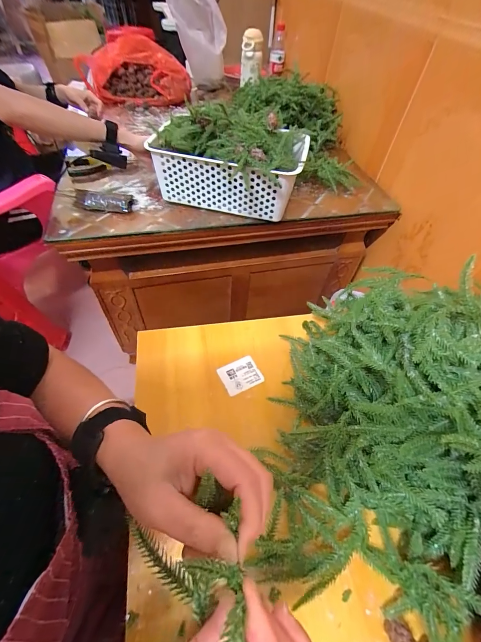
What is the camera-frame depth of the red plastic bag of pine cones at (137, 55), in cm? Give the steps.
Opposite edges: (75, 68), (185, 69)
True span parallel to the image plane ≈ 38.3 cm
Span in the image = sqrt((185 - 75)^2 + (69 - 68)^2) = 110 px
Focal length ≈ 290 px
Depth = focal length * true span / span in the image = 290 * 38.3 / 110 = 101.0 cm
